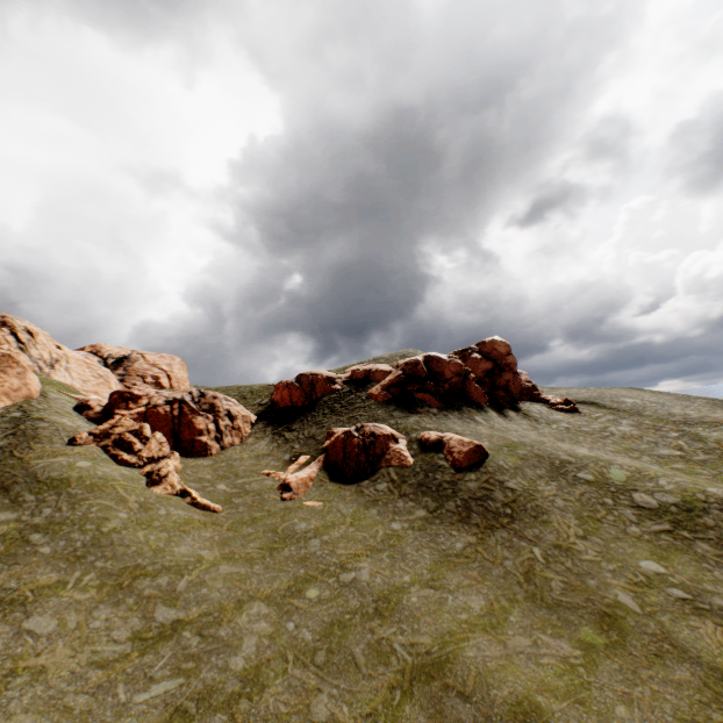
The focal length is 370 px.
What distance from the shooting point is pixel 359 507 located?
76.7 feet

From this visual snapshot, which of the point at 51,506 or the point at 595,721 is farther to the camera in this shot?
the point at 51,506

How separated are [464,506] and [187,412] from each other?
79.2 ft

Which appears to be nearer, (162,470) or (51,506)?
(51,506)

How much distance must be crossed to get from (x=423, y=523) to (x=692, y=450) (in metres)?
27.1

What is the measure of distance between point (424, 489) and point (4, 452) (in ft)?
82.1

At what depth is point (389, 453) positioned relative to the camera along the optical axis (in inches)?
1093

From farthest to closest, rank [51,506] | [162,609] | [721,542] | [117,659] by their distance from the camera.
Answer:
[721,542]
[51,506]
[162,609]
[117,659]

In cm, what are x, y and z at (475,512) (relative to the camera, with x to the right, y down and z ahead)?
(671, 889, 2181)

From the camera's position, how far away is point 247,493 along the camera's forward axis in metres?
25.2

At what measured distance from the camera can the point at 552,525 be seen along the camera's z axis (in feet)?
67.2

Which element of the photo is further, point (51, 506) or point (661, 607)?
point (51, 506)

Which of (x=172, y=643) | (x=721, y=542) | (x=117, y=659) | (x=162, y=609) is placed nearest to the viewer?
(x=117, y=659)

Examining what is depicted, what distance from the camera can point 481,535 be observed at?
793 inches

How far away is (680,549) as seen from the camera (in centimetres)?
1923

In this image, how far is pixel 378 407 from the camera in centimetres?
3415

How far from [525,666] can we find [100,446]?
86.9 ft

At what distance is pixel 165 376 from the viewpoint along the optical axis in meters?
62.9

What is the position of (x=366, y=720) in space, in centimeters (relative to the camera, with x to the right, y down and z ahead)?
(16, 1111, 1146)

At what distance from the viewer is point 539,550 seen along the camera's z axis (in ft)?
61.7

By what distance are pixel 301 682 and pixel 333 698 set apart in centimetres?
118

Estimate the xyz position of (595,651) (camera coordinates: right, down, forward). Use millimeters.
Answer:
(8639, 10735, 13716)

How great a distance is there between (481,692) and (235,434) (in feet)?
92.2
